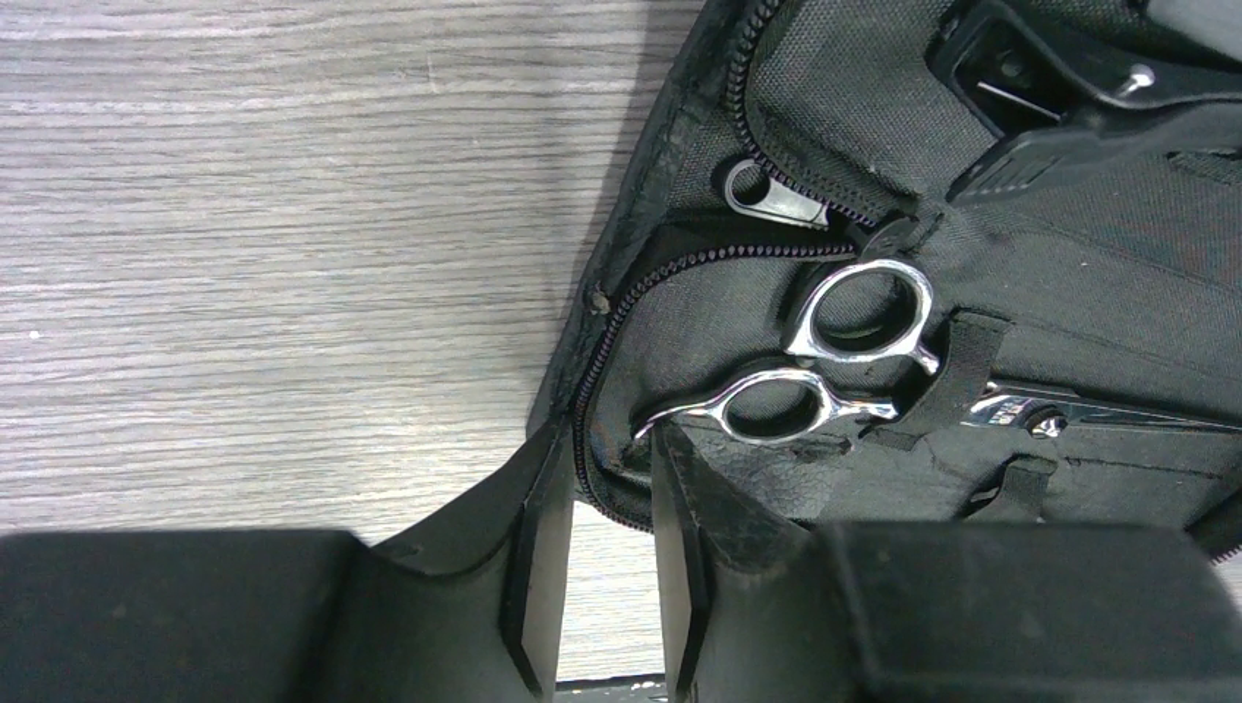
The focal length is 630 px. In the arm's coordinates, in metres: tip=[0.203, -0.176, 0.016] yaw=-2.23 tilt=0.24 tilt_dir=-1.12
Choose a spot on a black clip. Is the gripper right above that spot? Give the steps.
Black clip: at (1084, 103)
Where the gripper would land: (606, 423)
Error right in the image ≈ 0.076 m
Error up in the image ≈ 0.077 m
Image right, in the arm's axes = (cos(yaw), sin(yaw)) = (cos(-2.23), sin(-2.23)) = (-0.612, -0.790)
Image up, in the arm's axes = (-sin(yaw), cos(yaw)) = (0.790, -0.612)
Move = error right * image right + error up * image up = 0.076 * (-0.612, -0.790) + 0.077 * (0.790, -0.612) = (0.014, -0.107) m
Target = tip + move = (0.203, -0.176) + (0.014, -0.107) = (0.217, -0.283) m
Distance to move = sqrt(0.014^2 + (-0.107)^2) = 0.108 m
Lined up (within 0.02 m)? 0.108 >= 0.02, so no
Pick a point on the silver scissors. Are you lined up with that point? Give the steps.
Silver scissors: at (804, 343)
Where the gripper would land: (606, 423)
Error right in the image ≈ 0.043 m
Error up in the image ≈ 0.024 m
Image right, in the arm's axes = (cos(yaw), sin(yaw)) = (cos(-2.23), sin(-2.23)) = (-0.612, -0.790)
Image up, in the arm's axes = (-sin(yaw), cos(yaw)) = (0.790, -0.612)
Move = error right * image right + error up * image up = 0.043 * (-0.612, -0.790) + 0.024 * (0.790, -0.612) = (-0.007, -0.049) m
Target = tip + move = (0.203, -0.176) + (-0.007, -0.049) = (0.196, -0.225) m
Distance to move = sqrt((-0.007)^2 + (-0.049)^2) = 0.049 m
Lined up (within 0.02 m)? 0.049 >= 0.02, so no
